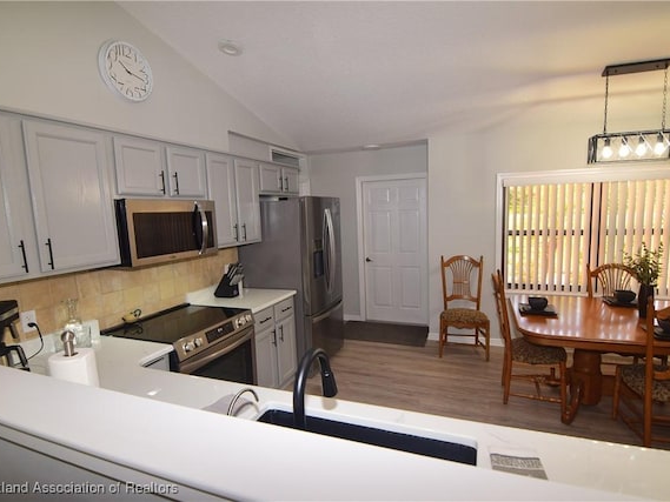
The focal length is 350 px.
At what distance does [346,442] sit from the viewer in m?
0.67

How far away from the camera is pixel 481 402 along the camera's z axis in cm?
285

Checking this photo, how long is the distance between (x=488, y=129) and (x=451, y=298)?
1888mm

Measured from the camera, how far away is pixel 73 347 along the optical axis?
1.37 m

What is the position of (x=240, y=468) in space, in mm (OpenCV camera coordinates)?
(-165, 382, 612)

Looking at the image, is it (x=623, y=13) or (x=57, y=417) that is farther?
(x=623, y=13)

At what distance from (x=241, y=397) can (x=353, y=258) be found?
12.3 feet

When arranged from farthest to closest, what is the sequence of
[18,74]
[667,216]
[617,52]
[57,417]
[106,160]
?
[667,216] → [617,52] → [106,160] → [18,74] → [57,417]

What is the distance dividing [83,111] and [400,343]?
3669 mm

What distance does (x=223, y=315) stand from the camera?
2556 mm

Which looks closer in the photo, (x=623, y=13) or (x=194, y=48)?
(x=623, y=13)

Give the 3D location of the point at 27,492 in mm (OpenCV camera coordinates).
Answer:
(-797, 627, 915)

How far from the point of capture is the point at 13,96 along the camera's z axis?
1.67 metres

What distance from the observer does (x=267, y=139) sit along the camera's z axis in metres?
3.75

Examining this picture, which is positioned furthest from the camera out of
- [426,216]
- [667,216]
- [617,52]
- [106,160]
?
[426,216]

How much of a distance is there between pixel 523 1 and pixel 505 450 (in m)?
2.35

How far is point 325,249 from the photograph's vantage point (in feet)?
11.7

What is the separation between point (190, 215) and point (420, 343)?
299 centimetres

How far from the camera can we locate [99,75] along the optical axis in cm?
207

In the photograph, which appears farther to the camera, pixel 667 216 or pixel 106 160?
pixel 667 216

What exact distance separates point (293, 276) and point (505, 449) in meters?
2.50

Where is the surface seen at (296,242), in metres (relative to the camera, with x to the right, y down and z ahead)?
(-0.36, -0.08, 3.26)

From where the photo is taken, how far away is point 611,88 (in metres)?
2.94
